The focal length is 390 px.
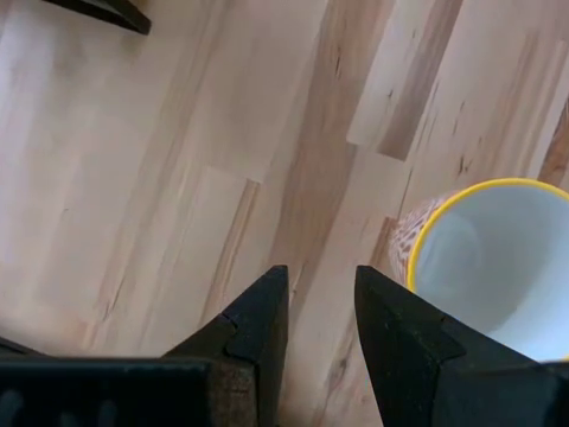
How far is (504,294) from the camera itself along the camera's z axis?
0.257m

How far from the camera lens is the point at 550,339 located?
17.1 cm

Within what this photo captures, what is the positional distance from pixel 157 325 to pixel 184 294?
0.030 metres

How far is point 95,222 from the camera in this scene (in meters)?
0.280

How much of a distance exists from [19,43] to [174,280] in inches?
8.23

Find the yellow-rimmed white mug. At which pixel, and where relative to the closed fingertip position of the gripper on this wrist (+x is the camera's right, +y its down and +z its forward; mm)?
(509, 267), offset (141, 17, 148)

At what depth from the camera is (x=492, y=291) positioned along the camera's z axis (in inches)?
10.16

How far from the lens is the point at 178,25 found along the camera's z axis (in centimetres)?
27.6

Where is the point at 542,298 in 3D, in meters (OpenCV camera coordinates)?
(0.133, 0.044, 0.194)

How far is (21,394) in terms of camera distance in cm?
3.6

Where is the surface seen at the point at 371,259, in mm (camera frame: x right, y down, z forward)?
(60, 32, 264)

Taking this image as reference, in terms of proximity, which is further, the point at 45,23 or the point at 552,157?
the point at 45,23

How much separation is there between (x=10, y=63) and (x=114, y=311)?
198mm

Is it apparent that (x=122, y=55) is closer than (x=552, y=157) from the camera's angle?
No

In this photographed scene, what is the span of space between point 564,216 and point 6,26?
37.6 cm

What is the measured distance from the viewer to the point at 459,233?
25.9 cm

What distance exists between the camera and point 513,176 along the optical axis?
0.260 meters
